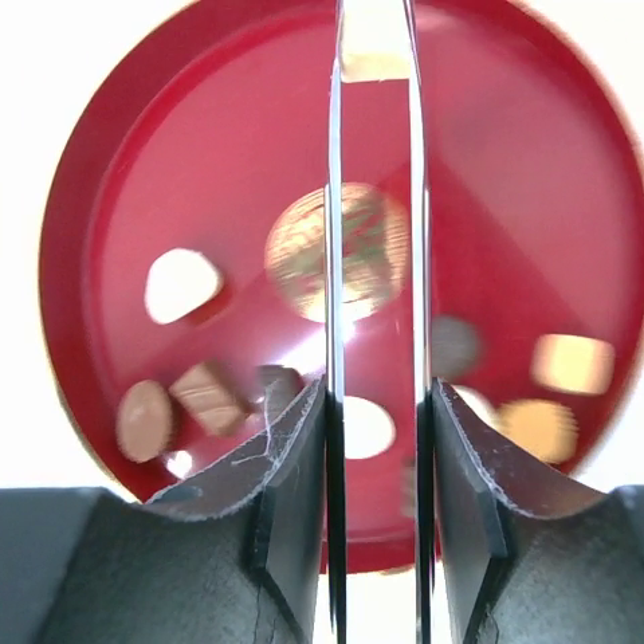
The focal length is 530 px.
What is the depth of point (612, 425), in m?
0.243
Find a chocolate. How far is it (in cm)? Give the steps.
Location: (145, 416)
Opposite edges: (140, 382), (148, 459)
Size in pixels = sqrt((148 - 140)^2 + (459 - 382)^2) = 77 px
Physical size: about 3.7 cm
Depth = focal length * physical size / size in pixels = 530 * 3.7 / 77 = 25.5 cm
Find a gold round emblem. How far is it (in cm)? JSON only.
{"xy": [376, 222], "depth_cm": 26.3}
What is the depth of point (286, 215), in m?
0.270
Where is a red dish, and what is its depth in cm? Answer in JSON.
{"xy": [196, 144], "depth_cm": 28.2}
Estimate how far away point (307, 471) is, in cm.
9.9
